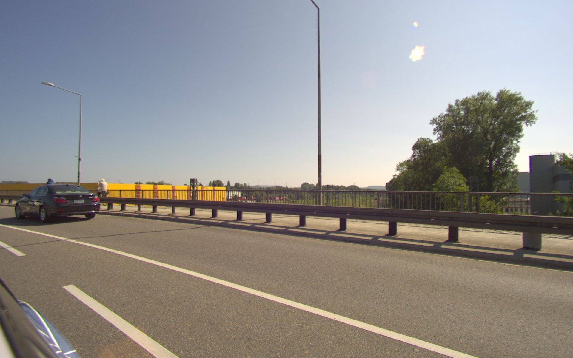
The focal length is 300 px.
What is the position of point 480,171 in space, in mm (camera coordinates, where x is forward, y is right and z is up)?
(75079, 50143, 1692)

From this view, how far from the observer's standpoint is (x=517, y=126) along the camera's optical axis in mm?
74703

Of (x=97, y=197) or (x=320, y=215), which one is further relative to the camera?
(x=97, y=197)

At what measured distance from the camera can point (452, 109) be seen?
7891 cm

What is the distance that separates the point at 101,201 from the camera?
11.0 meters

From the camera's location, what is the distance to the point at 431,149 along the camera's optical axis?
244 ft

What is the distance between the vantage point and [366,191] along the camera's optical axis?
1046cm

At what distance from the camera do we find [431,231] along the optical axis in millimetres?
7704

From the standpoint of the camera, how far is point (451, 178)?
5052cm

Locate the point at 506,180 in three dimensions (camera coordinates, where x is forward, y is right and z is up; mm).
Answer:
(79551, 60016, -557)

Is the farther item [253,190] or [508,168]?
[508,168]

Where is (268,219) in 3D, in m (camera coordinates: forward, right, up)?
(9.55, -0.43, -1.30)

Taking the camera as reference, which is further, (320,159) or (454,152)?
(454,152)

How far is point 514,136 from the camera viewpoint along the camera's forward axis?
7558 cm

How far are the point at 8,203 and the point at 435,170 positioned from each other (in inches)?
3099

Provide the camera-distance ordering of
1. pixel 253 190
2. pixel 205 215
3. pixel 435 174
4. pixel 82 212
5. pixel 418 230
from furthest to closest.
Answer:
pixel 435 174, pixel 253 190, pixel 205 215, pixel 82 212, pixel 418 230

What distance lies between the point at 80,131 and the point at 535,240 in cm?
2810

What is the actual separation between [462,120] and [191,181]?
259 feet

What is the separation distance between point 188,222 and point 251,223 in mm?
2595

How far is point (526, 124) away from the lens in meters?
74.3

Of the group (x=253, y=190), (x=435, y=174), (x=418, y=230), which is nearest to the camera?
(x=418, y=230)

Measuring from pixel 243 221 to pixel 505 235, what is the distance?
24.3 feet

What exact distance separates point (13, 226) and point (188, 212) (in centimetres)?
639
